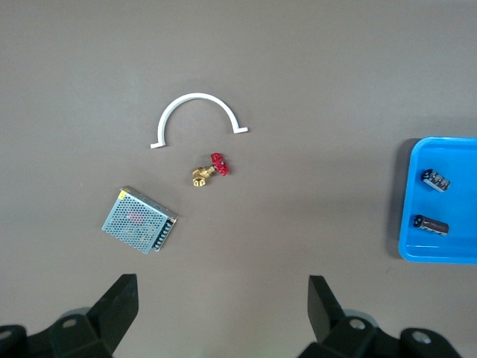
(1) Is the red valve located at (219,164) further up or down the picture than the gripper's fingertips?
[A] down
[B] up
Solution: [B]
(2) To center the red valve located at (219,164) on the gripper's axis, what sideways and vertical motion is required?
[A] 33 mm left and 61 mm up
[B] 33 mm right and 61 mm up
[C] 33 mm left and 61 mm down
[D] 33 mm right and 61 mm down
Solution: [A]
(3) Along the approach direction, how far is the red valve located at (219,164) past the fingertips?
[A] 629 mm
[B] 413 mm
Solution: [B]
